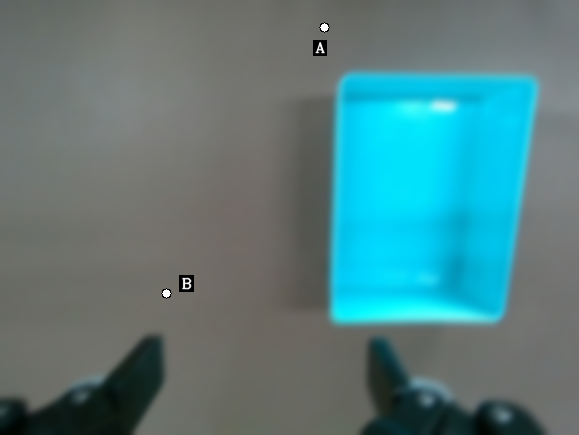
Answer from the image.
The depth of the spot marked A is 49.0cm.
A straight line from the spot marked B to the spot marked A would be 47.0cm long.
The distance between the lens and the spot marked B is 56.8cm.
